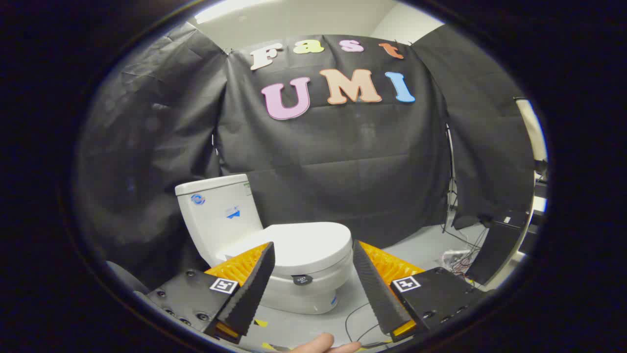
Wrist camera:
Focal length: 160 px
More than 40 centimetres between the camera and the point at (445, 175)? yes
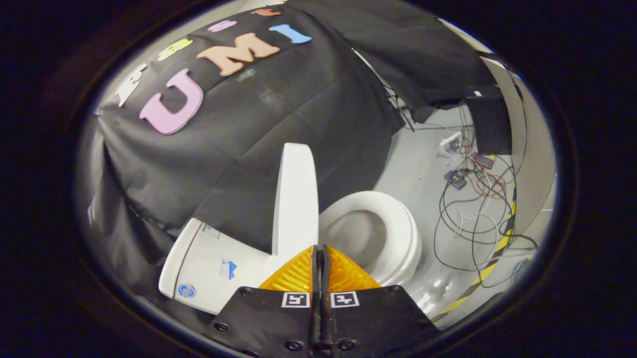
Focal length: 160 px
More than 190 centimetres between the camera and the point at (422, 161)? no
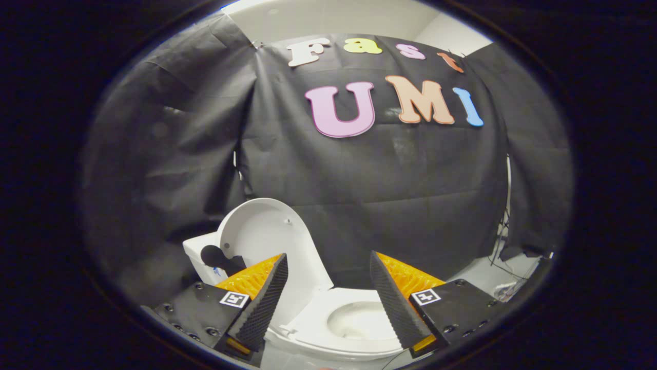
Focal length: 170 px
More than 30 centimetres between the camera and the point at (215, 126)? yes
